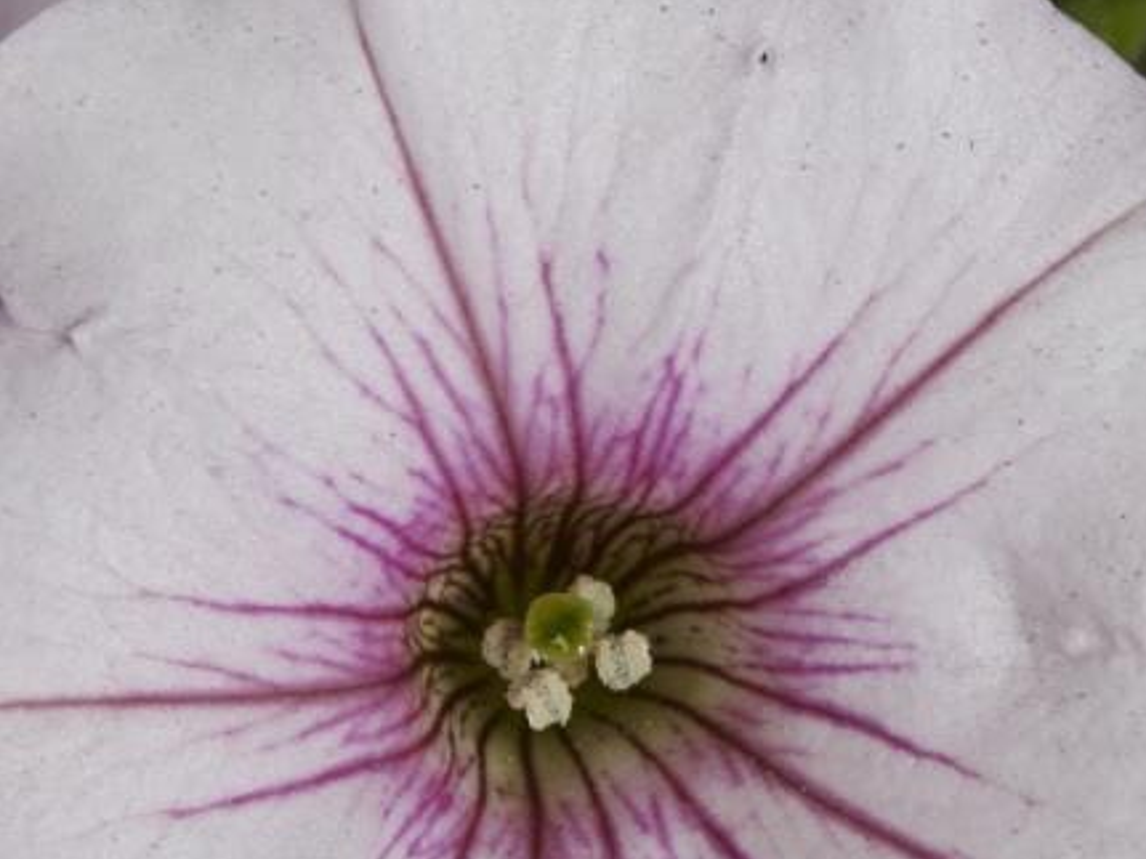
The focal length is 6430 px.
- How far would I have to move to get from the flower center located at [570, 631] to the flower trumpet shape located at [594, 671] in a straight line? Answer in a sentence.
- The real-world distance between the flower center located at [570, 631] and the flower trumpet shape located at [594, 671] is approximately 0.2 cm.
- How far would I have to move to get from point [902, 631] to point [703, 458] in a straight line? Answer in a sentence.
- The real-world distance between point [902, 631] and point [703, 458] is approximately 1.0 cm.
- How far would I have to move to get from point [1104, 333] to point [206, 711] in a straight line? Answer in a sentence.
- The real-world distance between point [1104, 333] and point [206, 711] is approximately 3.2 cm.
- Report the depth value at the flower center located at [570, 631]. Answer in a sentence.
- From the viewpoint of this photo, the flower center located at [570, 631] is 22.3 cm away.
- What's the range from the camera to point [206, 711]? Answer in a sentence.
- Looking through the camera, point [206, 711] is about 21.3 cm away.
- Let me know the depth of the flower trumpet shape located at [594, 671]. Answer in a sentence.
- The camera is separated from the flower trumpet shape located at [594, 671] by 22.4 cm.
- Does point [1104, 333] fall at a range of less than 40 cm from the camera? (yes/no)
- Yes
